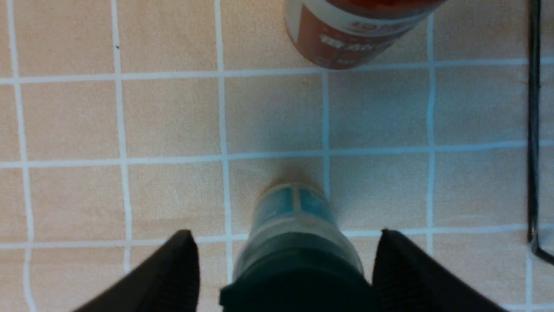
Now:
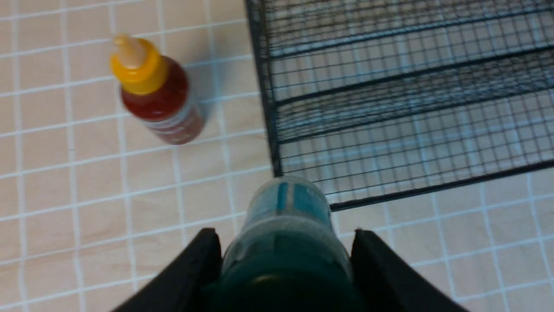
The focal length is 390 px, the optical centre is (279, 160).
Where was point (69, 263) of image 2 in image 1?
[112, 267]
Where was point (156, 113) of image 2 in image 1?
out of view
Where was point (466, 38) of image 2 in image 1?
out of view
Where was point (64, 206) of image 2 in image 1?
[104, 159]
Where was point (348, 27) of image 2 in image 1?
out of view
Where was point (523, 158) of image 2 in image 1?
out of view
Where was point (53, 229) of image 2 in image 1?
[82, 201]
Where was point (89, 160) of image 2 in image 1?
[156, 74]
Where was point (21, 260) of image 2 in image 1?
[25, 247]
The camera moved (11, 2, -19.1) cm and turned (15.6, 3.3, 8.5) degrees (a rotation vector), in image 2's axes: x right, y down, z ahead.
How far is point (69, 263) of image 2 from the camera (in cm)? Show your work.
Match in image 1: (112, 267)
Lens distortion: small
Corrected for the turn = (112, 267) rotated by (-15.6, -3.3, -8.5) degrees = (89, 430)
Shift in y = 430 - 263 = 167 px
Pixels from centre = 430 - 160 = 270 px
Depth = (focal length * move down - pixels from centre * move ahead) / shift = (390 * 2 - 270 * (-19.1)) / 167 = (780 - (-5157)) / 167 = 5937 / 167 = 35.6 cm
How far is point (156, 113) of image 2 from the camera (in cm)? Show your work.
Match in image 1: out of view, so can't triangulate
Estimated depth ~ 28.6 cm
